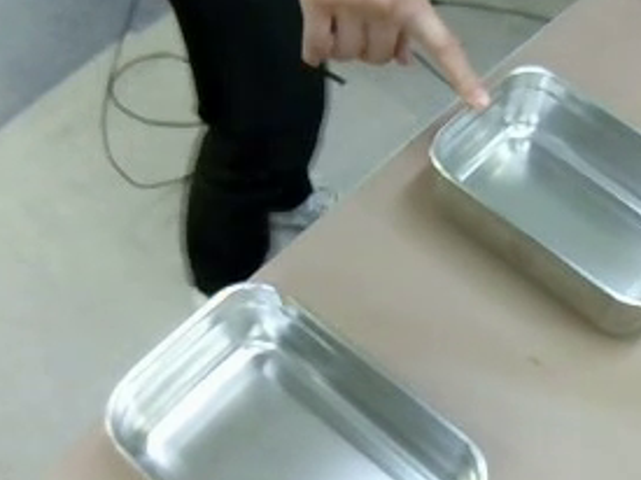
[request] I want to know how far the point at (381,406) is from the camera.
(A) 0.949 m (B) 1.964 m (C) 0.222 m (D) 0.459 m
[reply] (D) 0.459 m
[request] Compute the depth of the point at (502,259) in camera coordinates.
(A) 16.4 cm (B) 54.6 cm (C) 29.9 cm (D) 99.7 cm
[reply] (B) 54.6 cm
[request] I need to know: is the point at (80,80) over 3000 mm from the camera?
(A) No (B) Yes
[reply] (A) No
